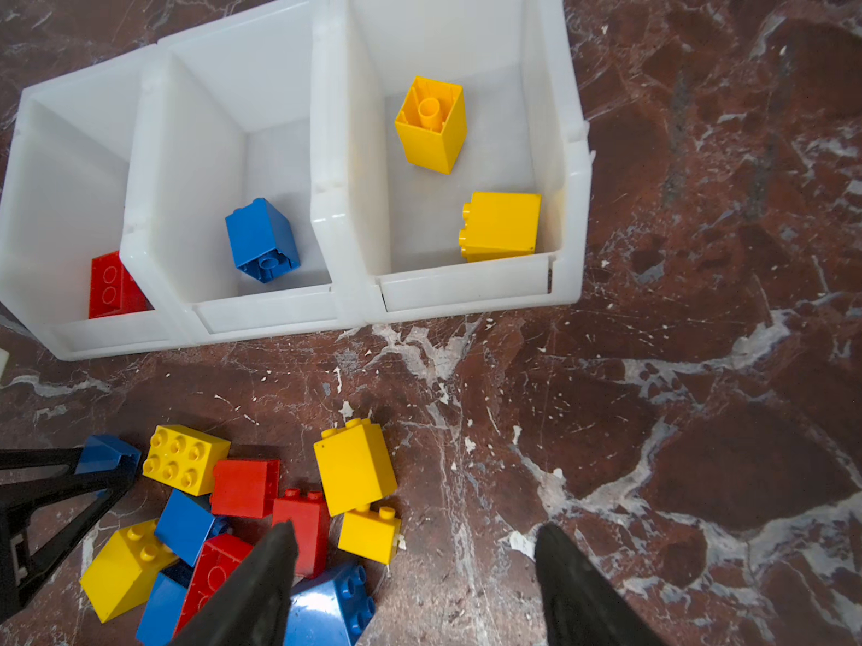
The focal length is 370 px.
Is 'go left' good advice for getting the gripper to the blue lego at pixel (265, 253), judging by the camera view?
yes
If paint floods the photo upward from the bottom, does the blue lego at pixel (265, 253) stay clear of it longer than the small yellow brick at pixel (370, 528)?
yes
In a horizontally flipped copy of this photo, which side of the blue lego at pixel (265, 253) would the six-stud yellow brick at pixel (119, 576) be on: left or right?
right
If a curtain were drawn across the photo starting from the left edge, would the six-stud yellow brick at pixel (119, 576) be hidden before the centre is?
yes
If a banner gradually covered the image from the top down, which of the six-stud yellow brick at pixel (119, 576) or the blue lego at pixel (265, 253) would be hidden first?
the blue lego
